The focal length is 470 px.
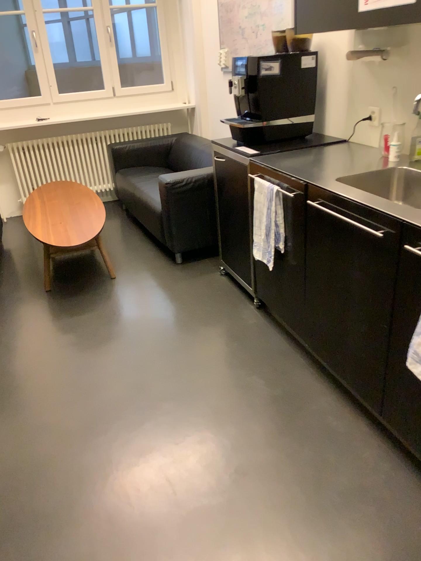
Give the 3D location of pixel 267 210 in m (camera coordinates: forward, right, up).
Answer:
(2.28, 0.28, 0.31)

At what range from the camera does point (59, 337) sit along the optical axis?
264 centimetres

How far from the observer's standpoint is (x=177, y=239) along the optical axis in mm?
3326

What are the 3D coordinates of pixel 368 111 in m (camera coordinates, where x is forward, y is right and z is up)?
(2.34, 0.80, 0.82)

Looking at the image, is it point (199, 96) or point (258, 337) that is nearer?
point (258, 337)

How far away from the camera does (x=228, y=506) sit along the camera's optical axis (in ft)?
5.20

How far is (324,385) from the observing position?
2.10m

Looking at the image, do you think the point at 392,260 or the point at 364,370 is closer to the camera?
the point at 392,260

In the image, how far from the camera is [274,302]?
2.50 meters

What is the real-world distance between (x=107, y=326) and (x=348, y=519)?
1.66m

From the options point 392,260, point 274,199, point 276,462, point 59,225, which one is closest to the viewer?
point 392,260

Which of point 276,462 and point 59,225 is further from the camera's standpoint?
point 59,225

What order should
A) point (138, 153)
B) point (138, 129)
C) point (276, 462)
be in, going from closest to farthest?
point (276, 462), point (138, 153), point (138, 129)

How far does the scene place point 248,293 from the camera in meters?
2.94

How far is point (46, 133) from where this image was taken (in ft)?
14.8

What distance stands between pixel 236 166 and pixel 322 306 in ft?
3.26

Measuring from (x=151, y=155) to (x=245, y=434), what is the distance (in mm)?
3340

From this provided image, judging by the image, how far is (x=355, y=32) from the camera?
2225mm

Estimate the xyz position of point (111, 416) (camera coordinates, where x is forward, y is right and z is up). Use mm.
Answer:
(2027, -424, -617)

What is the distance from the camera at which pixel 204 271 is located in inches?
131

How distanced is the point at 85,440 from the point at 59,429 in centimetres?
15

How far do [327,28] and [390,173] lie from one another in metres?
0.67

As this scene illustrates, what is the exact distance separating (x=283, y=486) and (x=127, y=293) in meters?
1.75
